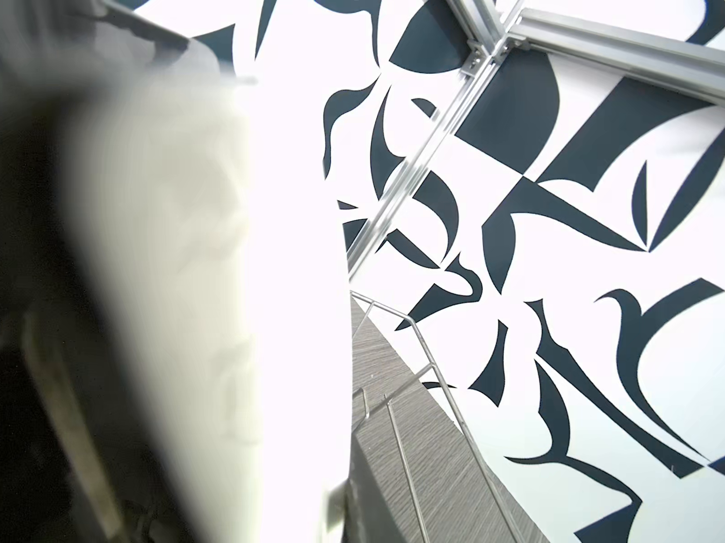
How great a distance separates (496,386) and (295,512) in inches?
18.93

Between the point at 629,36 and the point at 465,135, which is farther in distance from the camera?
the point at 465,135

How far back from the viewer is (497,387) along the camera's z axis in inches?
18.90

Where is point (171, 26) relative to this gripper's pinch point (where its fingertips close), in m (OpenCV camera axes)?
(-0.151, -0.253, 0.152)

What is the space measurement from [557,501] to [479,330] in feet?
0.715

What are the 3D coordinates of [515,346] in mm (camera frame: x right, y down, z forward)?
(211, 100, 468)

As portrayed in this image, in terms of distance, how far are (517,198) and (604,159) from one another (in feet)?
0.314

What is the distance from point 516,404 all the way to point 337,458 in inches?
18.25

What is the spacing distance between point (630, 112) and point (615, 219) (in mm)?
117

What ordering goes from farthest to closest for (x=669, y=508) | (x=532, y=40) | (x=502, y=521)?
(x=532, y=40) → (x=669, y=508) → (x=502, y=521)

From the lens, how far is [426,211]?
55.6cm

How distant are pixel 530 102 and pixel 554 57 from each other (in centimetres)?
5.4

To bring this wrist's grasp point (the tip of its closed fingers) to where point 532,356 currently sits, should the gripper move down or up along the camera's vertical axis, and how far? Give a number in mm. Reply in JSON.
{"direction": "down", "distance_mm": 58}

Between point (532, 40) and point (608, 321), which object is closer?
point (608, 321)

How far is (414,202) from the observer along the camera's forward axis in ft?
1.868

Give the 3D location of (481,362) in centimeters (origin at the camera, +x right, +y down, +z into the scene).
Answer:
(17.5, 13.0, 49.4)

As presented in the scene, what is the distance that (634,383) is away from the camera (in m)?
0.401

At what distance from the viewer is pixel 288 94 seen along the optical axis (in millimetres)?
349

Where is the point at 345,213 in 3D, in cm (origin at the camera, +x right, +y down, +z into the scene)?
(-3.6, -9.6, 53.9)

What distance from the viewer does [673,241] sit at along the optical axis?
0.390 metres

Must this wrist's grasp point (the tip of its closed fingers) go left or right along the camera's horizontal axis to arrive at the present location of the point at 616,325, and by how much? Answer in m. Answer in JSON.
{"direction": "right", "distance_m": 0.311}

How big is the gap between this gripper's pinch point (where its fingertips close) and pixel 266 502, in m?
0.022

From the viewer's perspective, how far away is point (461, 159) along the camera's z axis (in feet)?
1.721

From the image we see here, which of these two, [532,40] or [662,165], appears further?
[532,40]

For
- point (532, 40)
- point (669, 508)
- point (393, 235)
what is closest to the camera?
point (669, 508)

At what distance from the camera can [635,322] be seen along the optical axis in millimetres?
403

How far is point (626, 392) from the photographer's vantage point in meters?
0.403
